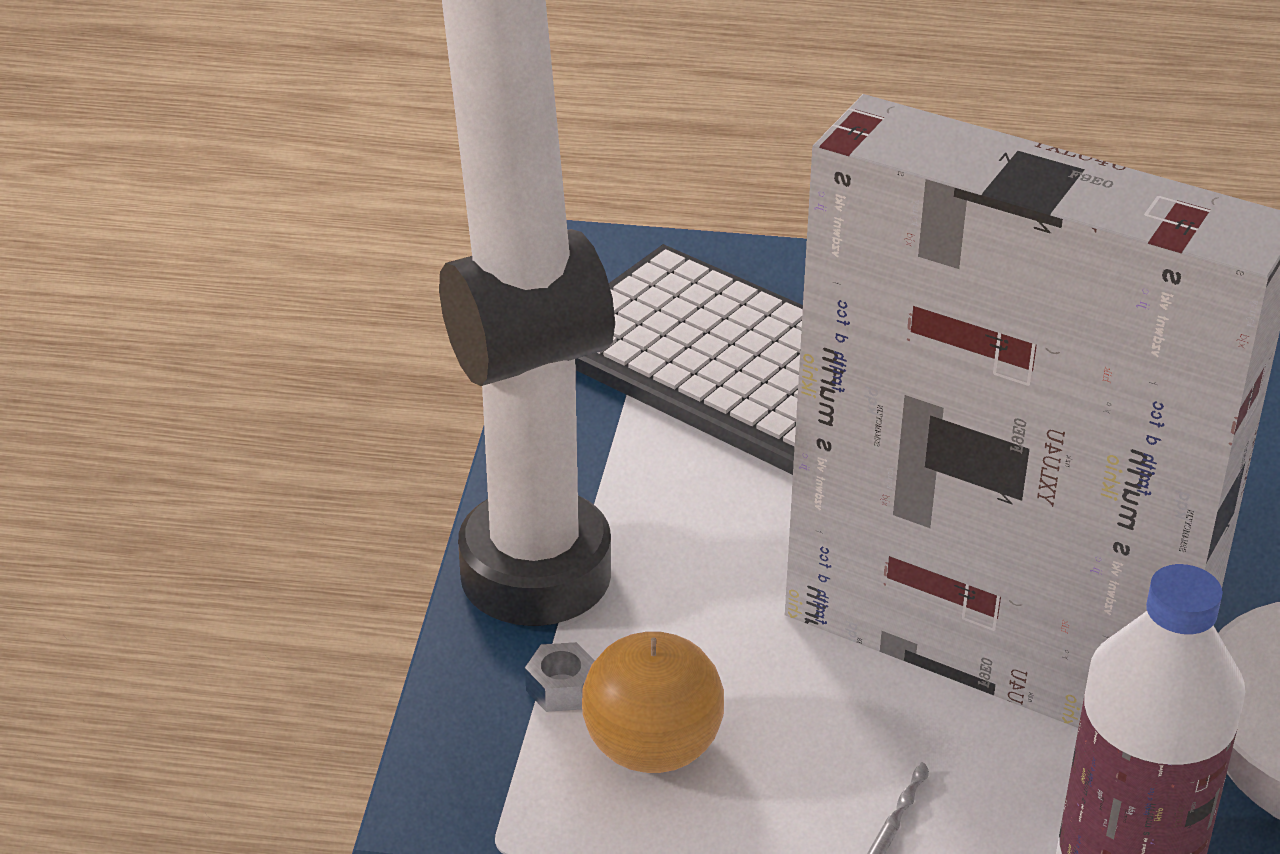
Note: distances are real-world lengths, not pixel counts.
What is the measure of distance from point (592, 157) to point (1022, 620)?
171.4 centimetres

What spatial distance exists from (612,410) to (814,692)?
26.0cm

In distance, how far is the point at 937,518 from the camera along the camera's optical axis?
1097 mm

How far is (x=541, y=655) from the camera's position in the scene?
1.15 metres

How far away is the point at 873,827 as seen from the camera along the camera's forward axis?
1.08 m

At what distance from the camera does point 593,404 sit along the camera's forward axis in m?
1.34

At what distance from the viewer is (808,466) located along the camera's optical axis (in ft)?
3.68

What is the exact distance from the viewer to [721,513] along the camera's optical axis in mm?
1258

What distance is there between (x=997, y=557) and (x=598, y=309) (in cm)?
23.0

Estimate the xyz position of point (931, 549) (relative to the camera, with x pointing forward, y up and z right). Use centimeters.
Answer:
(111.1, -6.1, 14.6)

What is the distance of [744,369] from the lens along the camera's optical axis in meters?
1.34

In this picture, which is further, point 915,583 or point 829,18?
point 829,18

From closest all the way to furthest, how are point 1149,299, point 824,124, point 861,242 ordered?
point 1149,299
point 861,242
point 824,124

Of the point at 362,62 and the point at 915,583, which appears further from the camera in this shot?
the point at 362,62

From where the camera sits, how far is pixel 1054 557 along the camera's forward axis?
1.07m

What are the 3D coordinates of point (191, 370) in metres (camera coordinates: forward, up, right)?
(2.405, 0.061, -0.485)

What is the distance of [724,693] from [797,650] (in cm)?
5.1
